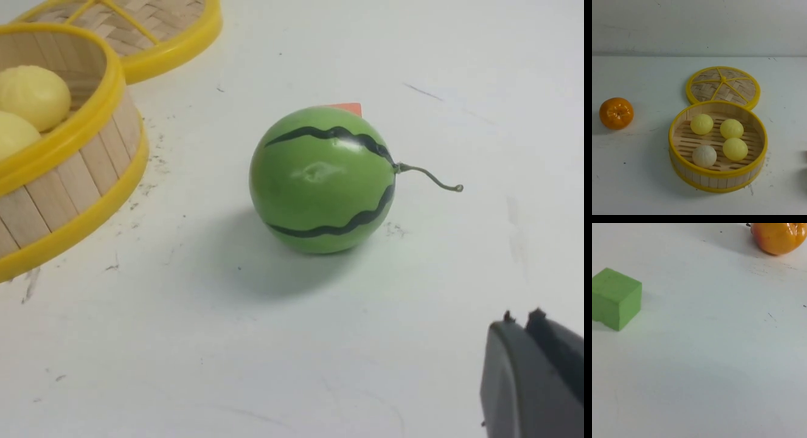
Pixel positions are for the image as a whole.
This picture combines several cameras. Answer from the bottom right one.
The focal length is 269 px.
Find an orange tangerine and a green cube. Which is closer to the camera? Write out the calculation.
Orange tangerine: pixel (779, 236), depth: about 37.8 cm
Green cube: pixel (612, 298), depth: about 21.9 cm
Comparison: 21.9 < 37.8
Closer: green cube
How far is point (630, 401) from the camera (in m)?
0.203
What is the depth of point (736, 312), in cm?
30.6
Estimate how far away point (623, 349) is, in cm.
23.1
